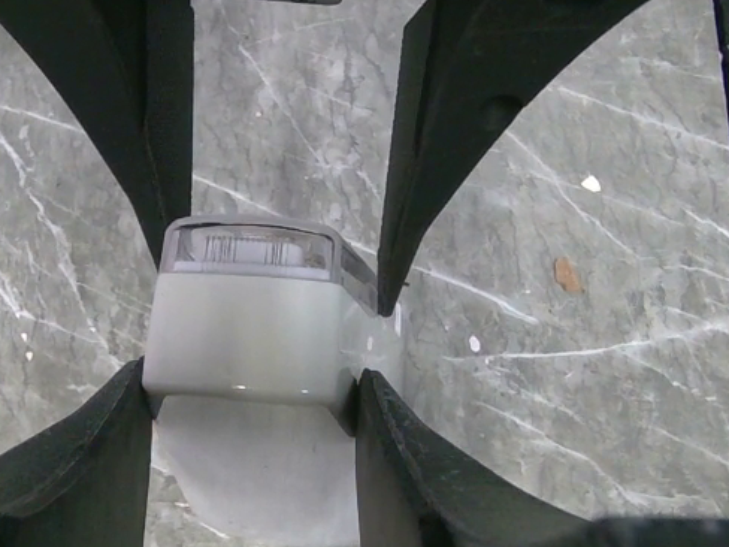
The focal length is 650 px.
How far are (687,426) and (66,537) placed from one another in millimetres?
308

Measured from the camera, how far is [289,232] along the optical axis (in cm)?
13.1

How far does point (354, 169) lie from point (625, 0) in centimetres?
26.4

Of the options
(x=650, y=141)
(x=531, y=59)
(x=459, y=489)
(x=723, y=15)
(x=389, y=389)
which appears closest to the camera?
(x=459, y=489)

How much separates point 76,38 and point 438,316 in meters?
0.247

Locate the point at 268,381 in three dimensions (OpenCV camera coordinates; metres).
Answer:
(-0.018, 0.020, 0.118)

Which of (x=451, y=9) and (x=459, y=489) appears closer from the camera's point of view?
(x=459, y=489)

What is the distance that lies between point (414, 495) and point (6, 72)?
0.389m

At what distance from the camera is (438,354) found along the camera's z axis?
32.2 centimetres

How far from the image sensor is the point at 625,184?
35.2 centimetres

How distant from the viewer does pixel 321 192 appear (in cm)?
34.7

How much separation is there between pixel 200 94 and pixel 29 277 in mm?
139

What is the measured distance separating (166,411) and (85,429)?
1.20 inches

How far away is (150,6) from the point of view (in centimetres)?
12.5

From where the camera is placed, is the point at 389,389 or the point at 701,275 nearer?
the point at 389,389

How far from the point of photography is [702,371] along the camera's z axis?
323 millimetres

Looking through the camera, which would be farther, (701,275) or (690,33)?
(690,33)

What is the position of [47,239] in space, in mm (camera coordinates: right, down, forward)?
(-173, -19, 334)

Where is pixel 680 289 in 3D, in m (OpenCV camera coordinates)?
(0.154, 0.008, 0.336)

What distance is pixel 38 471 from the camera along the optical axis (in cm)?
8.0

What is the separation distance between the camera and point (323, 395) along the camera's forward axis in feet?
0.395

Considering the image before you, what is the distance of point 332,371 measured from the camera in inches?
4.83

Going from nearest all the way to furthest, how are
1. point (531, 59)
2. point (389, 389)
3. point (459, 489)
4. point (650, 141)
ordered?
point (459, 489) → point (531, 59) → point (389, 389) → point (650, 141)
